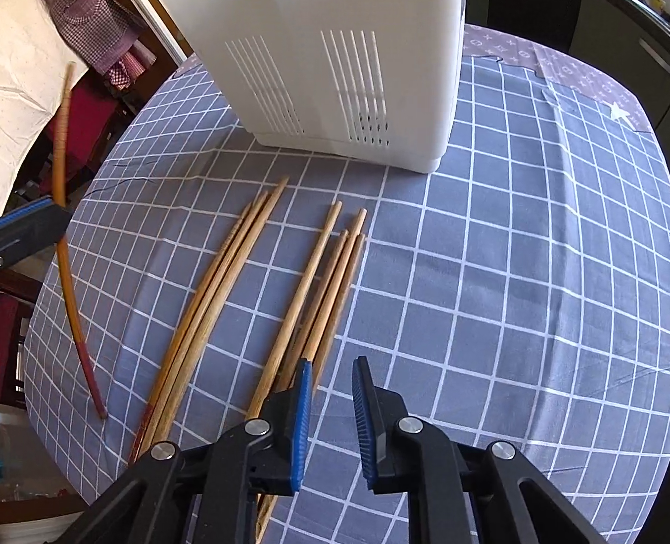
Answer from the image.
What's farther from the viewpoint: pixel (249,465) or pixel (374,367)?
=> Pixel (374,367).
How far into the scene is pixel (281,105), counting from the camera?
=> 15.6cm or so.
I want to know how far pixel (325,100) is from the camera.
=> That's 14.2cm.
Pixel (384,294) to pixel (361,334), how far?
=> Best guess: 2.3cm.
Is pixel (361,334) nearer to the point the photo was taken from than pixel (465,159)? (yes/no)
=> Yes
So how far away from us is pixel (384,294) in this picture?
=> Roughly 15.5cm.
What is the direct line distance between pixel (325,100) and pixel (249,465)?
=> roughly 16.0cm
